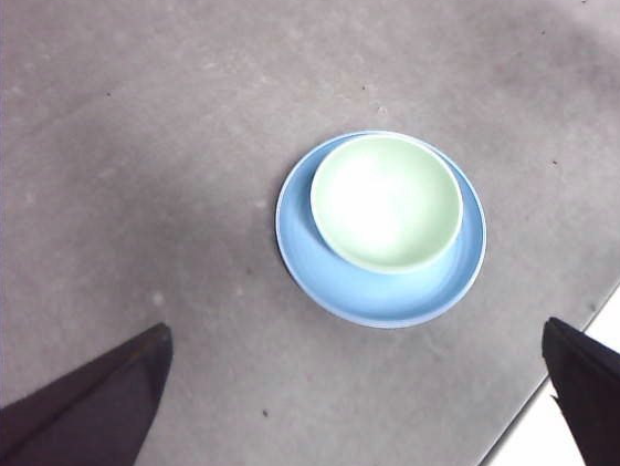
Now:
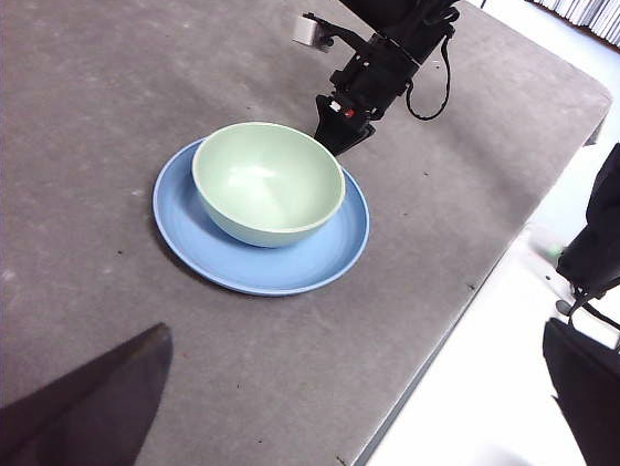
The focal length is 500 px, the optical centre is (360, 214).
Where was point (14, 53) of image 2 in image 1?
[136, 39]
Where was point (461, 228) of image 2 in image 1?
[588, 234]
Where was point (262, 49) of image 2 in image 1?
[378, 0]
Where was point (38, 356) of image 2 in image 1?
[191, 380]
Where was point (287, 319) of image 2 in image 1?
[400, 344]
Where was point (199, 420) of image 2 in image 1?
[323, 444]
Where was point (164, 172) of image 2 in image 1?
[284, 191]
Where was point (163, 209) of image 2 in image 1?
[285, 230]
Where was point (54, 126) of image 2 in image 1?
[182, 129]
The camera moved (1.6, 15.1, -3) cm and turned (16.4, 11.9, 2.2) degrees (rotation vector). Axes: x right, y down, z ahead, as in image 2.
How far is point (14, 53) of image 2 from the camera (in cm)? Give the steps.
In image 1: (136, 39)
Lens distortion: small
Without the rotation = (136, 39) rotated by (-16.4, -11.9, -2.2) degrees = (10, 189)
Shift in y = 189 - 53 = 136 px
Pixels from centre = 189 - 214 = -25 px
Depth = (focal length * move down - pixels from centre * move ahead) / shift = (500 * 15.1 - (-25) * (-3)) / 136 = (7550 - 75) / 136 = 7475 / 136 = 55.0 cm
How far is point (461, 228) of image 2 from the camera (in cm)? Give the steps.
In image 1: (588, 234)
Lens distortion: small
Without the rotation = (588, 234) rotated by (-16.4, -11.9, -2.2) degrees = (483, 370)
Shift in y = 370 - 228 = 142 px
Pixels from centre = 370 - 214 = 156 px
Depth = (focal length * move down - pixels from centre * move ahead) / shift = (500 * 15.1 - 156 * (-3)) / 142 = (7550 - (-468)) / 142 = 8018 / 142 = 56.5 cm
